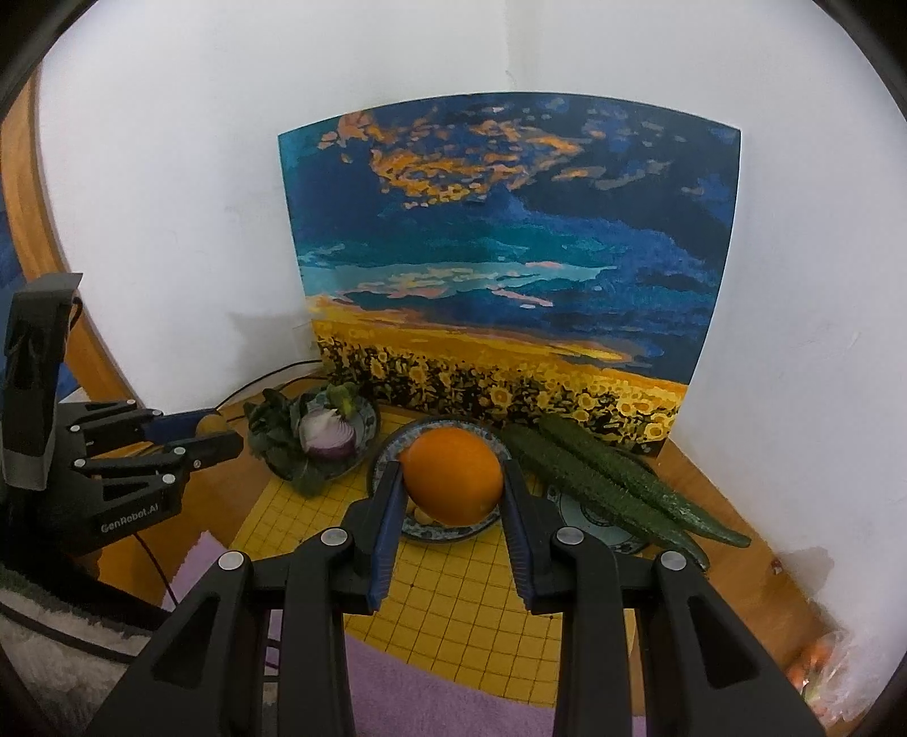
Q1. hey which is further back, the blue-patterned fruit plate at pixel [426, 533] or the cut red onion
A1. The cut red onion.

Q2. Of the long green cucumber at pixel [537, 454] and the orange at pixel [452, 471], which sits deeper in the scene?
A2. The long green cucumber.

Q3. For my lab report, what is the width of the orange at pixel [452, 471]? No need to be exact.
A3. 33 mm.

